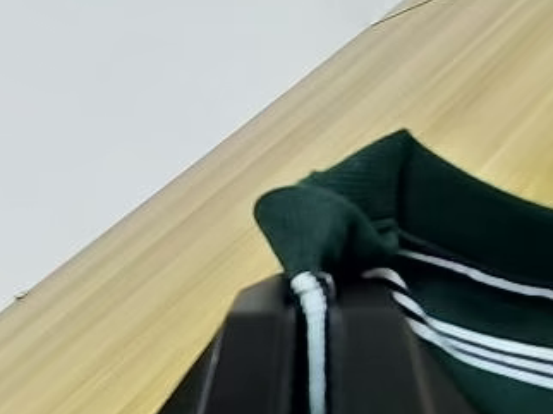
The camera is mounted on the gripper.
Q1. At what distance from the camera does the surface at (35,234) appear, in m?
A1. Estimated at 0.716 metres.

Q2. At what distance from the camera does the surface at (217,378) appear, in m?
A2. Estimated at 0.065 metres.

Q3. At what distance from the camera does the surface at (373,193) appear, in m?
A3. Estimated at 0.102 metres.

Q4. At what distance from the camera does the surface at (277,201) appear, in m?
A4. Estimated at 0.097 metres.

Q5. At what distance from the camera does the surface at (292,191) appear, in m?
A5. Estimated at 0.097 metres.

